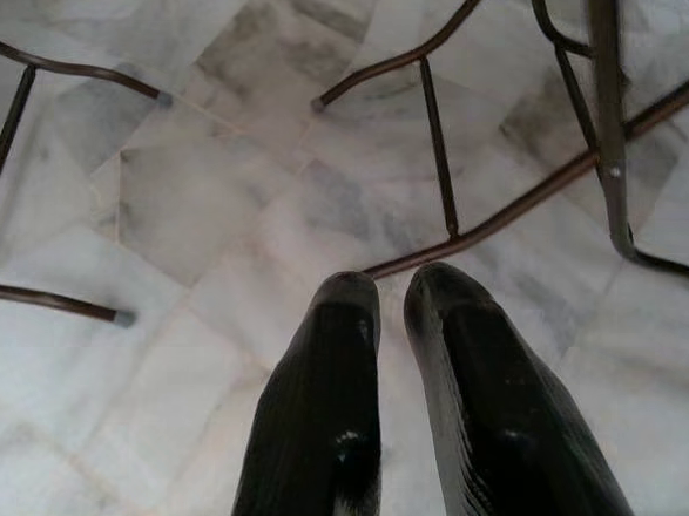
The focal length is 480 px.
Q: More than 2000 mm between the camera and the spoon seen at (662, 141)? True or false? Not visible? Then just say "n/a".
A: n/a
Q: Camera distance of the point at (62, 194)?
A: 895 mm
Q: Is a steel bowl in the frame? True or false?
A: false
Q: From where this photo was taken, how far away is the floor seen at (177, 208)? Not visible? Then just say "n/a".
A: 873 mm
